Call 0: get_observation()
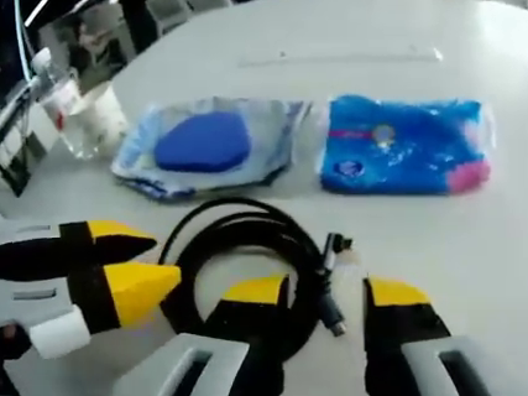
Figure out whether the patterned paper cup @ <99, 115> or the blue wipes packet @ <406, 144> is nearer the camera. Going with the blue wipes packet.
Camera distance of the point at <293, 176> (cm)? 20.7 centimeters or so.
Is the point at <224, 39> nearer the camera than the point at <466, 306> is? No
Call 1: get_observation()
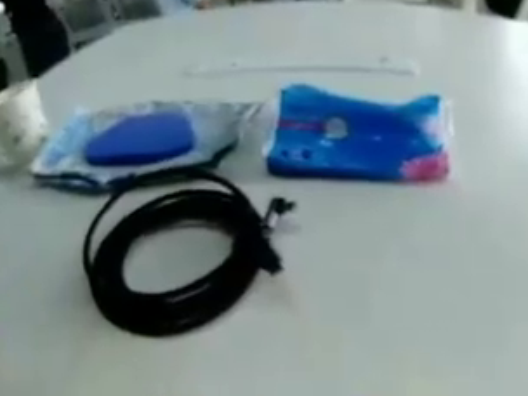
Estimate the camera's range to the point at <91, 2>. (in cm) It's roughly 229.2 centimeters from the lens.
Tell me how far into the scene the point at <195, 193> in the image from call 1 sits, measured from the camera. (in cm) It's roughly 24.3 centimeters from the lens.
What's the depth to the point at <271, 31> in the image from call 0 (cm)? That's 45.3 centimeters.
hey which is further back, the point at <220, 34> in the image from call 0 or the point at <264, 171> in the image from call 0 That's the point at <220, 34> in the image from call 0.
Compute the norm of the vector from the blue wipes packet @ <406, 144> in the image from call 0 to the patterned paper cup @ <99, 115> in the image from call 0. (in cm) I'd say 32.5 centimeters.
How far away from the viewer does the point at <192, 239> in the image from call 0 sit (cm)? Depth: 18.5 centimeters.
